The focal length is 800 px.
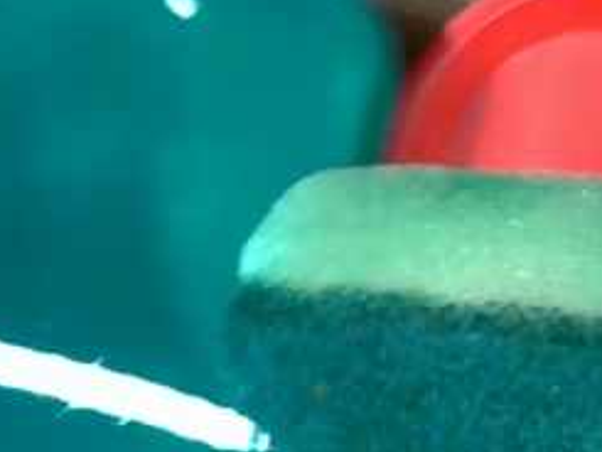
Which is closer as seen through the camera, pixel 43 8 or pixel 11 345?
pixel 43 8

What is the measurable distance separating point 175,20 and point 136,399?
96 mm

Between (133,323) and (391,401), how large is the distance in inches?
5.79

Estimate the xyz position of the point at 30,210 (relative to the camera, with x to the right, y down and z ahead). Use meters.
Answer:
(-0.062, -0.003, 0.208)

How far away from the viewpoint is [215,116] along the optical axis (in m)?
0.191

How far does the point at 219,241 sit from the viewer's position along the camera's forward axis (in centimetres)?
20.0

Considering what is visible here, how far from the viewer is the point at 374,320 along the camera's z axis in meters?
0.071

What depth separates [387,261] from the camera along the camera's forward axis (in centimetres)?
7.3

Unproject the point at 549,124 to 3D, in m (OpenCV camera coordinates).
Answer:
(0.056, -0.023, 0.175)

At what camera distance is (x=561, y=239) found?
0.072 metres

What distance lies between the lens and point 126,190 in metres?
0.201

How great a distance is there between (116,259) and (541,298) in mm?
152

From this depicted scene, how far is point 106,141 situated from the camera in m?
0.199

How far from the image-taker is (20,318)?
21.7 centimetres

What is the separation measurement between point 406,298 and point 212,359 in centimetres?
14.5

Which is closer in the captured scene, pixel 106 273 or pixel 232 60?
pixel 232 60
